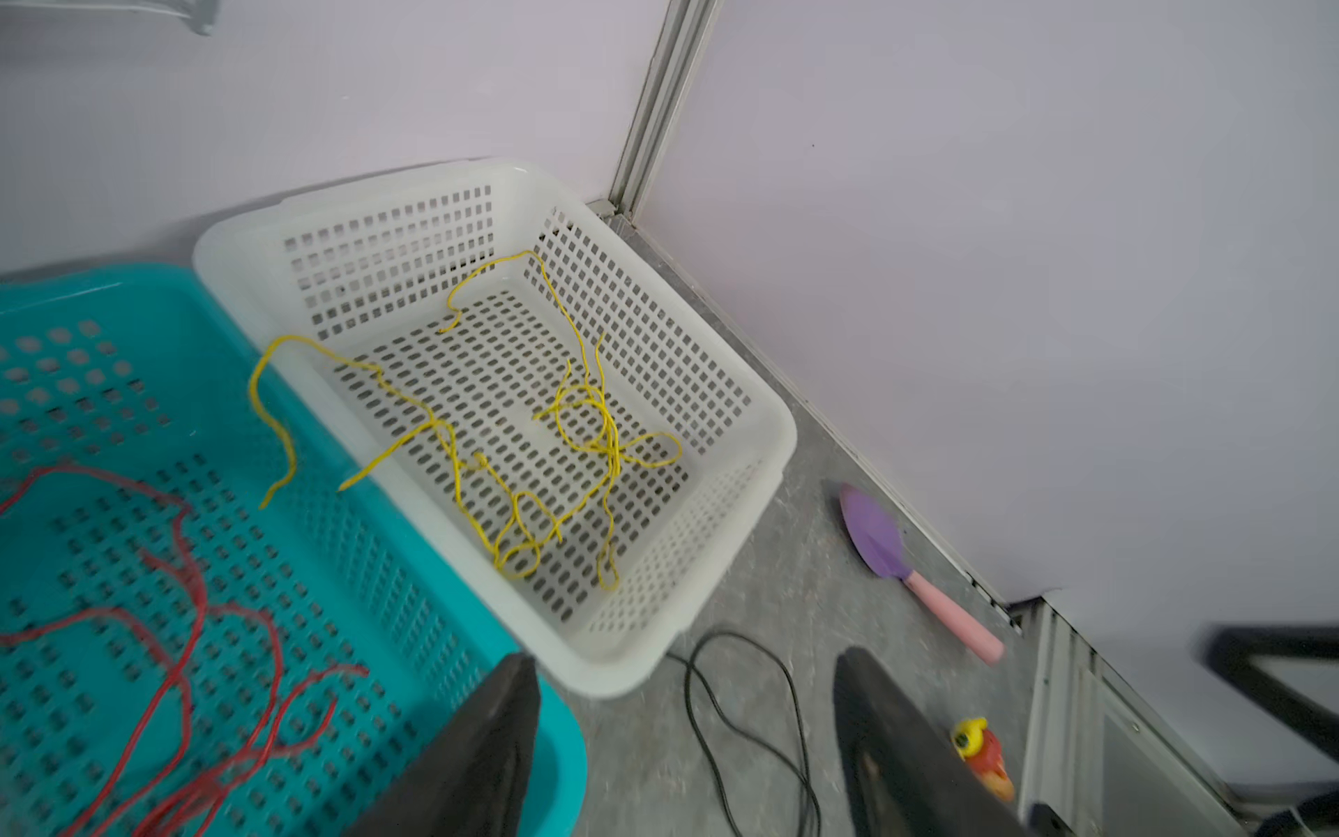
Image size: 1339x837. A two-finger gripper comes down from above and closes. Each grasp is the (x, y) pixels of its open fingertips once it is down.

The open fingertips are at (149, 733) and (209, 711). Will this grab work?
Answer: Yes

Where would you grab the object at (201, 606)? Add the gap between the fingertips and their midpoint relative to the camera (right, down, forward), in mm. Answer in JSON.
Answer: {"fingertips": [[146, 640], [220, 702]], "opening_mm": 50, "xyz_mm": [-262, 128, 249]}

